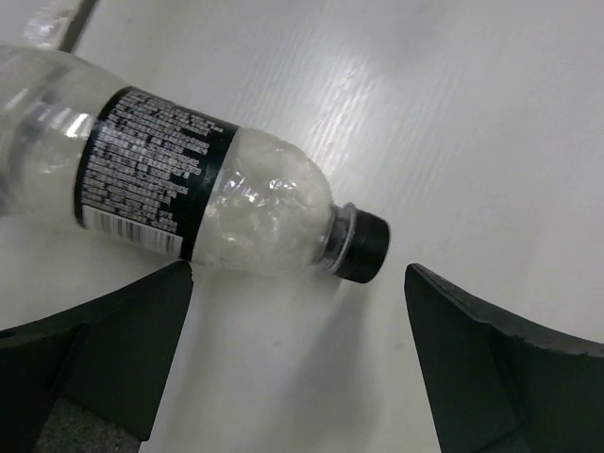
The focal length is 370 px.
**Range to the black label located at (151, 170)?**
Approx. 121 millimeters.

**Range to the black cap located at (363, 245)?**
Approx. 146 millimeters.

**Range to the surface at (276, 355)?**
Approx. 177 millimeters.

**Range to the surface at (411, 27)?**
Approx. 189 millimeters.

**Range to the surface at (198, 407)?**
Approx. 171 millimeters.

**Range to the surface at (207, 197)?**
Approx. 124 millimeters.

